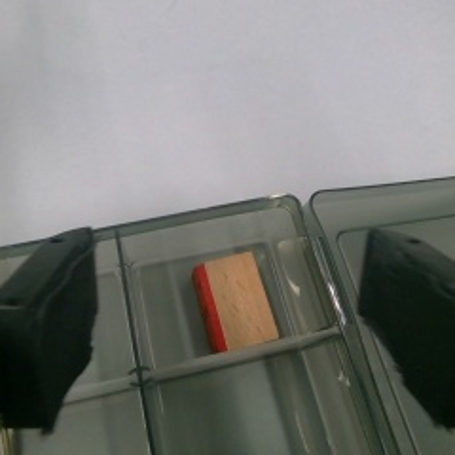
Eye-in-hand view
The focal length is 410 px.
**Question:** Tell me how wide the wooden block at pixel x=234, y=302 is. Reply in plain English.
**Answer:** Edge to edge, the wooden block at pixel x=234, y=302 spans 25 millimeters.

